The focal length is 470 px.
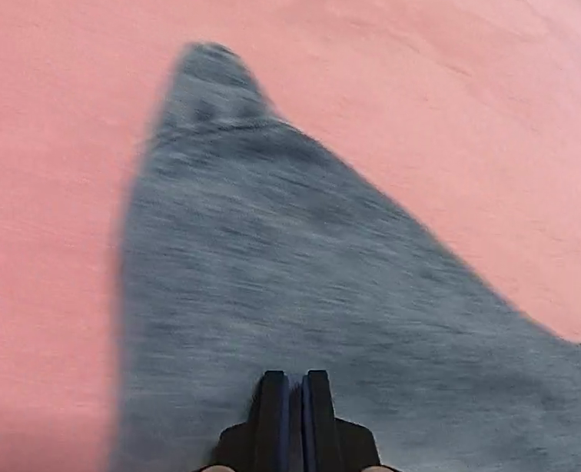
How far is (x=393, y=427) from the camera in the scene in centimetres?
13.5

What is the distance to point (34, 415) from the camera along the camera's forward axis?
0.347 feet

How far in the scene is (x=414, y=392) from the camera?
142mm

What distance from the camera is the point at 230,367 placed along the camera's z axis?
0.406 feet

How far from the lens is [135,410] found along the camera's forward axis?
11.4cm

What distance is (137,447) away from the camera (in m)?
0.11

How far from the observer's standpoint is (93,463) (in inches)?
4.14

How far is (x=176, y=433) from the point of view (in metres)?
0.11
